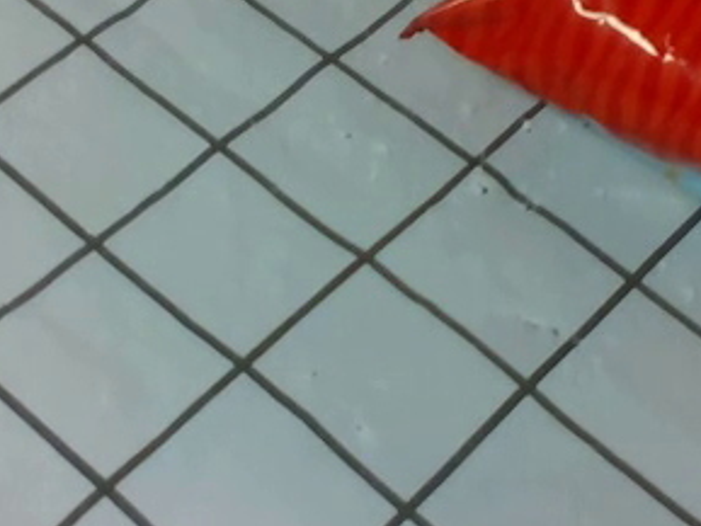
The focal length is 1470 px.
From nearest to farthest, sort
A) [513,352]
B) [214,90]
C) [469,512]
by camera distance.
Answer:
[469,512]
[513,352]
[214,90]

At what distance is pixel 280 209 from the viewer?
1.127 feet

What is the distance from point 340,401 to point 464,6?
0.093 m

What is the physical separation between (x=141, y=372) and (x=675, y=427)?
11.6 cm

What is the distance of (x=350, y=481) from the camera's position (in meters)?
0.307

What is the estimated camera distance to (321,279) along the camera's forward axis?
33.3cm

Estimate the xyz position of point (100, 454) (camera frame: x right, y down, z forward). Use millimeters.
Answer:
(-52, 40, 306)

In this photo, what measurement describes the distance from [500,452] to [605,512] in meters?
0.025

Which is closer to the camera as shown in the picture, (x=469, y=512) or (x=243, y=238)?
(x=469, y=512)

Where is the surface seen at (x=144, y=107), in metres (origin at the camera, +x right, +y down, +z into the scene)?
(-0.050, -0.038, 0.357)

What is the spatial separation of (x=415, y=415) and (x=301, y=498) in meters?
0.031

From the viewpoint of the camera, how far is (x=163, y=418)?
31.2 cm

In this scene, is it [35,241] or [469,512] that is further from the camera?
[35,241]

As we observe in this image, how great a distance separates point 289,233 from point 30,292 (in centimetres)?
6.0

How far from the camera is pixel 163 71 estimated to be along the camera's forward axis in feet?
1.192

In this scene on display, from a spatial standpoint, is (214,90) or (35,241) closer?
(35,241)

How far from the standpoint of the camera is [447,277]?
33.6 cm

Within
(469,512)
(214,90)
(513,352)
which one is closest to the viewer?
(469,512)

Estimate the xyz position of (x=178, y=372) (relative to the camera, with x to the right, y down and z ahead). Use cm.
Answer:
(-3.7, 2.4, 31.8)

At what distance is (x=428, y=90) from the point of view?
366mm

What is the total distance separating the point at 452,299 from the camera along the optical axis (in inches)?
13.11

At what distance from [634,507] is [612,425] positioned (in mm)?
19

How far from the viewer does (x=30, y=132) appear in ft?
1.149
